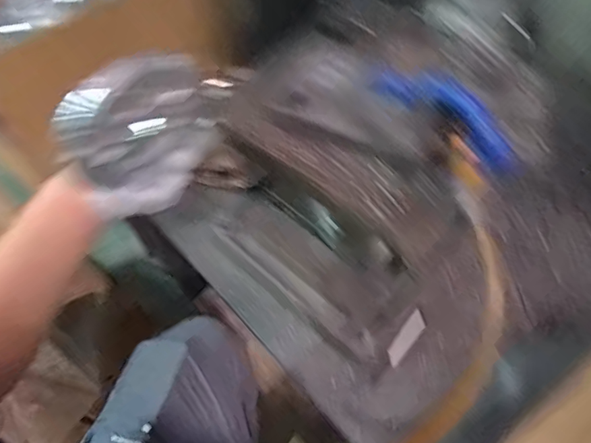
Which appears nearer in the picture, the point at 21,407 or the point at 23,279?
the point at 23,279

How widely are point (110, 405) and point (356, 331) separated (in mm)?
325

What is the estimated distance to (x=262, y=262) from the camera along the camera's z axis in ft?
2.438

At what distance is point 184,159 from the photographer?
1.541 ft

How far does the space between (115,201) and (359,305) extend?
379 millimetres

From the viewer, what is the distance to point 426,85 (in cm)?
41.3

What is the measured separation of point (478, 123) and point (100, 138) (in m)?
0.310

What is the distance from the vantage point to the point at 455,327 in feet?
2.281

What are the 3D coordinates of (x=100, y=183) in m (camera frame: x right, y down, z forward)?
(-0.175, -0.034, 0.434)

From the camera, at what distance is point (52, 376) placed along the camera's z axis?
58.7cm

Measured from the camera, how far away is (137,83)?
363mm

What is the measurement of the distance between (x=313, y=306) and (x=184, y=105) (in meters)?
0.393

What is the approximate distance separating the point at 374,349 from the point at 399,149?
1.072ft

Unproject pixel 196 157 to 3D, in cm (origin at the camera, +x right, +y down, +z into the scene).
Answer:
(-9.7, -6.2, 47.4)

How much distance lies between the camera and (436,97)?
1.350 feet

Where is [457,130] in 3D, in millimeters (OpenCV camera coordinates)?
(139, -78, 414)

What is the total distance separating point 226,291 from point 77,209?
1.106 feet

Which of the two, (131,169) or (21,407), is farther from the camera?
(21,407)

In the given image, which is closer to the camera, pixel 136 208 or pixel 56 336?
pixel 136 208

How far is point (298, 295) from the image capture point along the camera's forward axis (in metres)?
0.732

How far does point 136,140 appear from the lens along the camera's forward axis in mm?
418

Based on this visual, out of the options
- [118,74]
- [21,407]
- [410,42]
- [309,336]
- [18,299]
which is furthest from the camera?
[309,336]

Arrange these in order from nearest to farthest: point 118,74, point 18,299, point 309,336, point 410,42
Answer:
point 118,74
point 18,299
point 410,42
point 309,336
